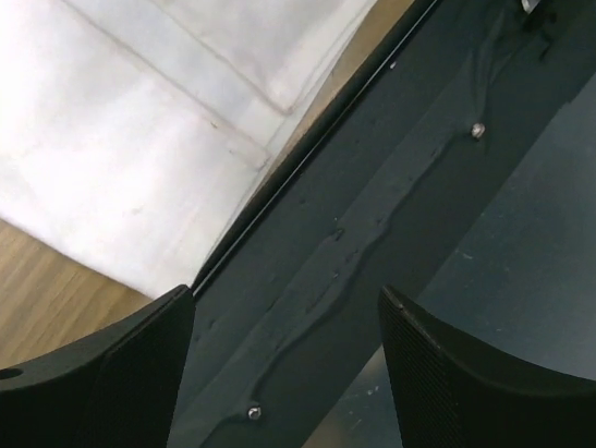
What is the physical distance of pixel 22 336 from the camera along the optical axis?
8.85 inches

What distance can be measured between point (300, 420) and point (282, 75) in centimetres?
22.3

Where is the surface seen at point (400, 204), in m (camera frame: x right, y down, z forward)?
(0.068, -0.013, 0.285)

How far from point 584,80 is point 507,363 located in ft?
1.066

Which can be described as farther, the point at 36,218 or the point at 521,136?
the point at 521,136

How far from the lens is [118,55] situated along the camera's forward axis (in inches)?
8.60

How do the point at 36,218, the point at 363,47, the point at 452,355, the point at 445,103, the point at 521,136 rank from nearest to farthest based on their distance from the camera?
the point at 452,355, the point at 36,218, the point at 363,47, the point at 445,103, the point at 521,136

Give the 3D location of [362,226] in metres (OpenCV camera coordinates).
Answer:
(0.042, 0.002, 0.279)

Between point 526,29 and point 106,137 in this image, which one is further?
point 526,29

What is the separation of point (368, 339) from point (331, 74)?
17.6 cm

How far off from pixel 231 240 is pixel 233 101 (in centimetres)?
7.9

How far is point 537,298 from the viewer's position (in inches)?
13.42

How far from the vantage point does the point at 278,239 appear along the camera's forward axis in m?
0.263

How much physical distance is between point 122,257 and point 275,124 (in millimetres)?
113

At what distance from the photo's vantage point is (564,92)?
31.5cm

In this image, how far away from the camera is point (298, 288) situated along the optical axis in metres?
0.271

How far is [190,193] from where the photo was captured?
9.42 inches

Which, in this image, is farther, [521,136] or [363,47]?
[521,136]

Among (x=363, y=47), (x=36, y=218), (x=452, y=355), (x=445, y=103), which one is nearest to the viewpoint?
(x=452, y=355)

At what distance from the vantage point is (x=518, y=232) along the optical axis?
32.3 cm

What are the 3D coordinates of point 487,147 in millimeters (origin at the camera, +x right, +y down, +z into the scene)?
(134, -54, 301)

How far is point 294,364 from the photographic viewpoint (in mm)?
278

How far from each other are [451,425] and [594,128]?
0.344m
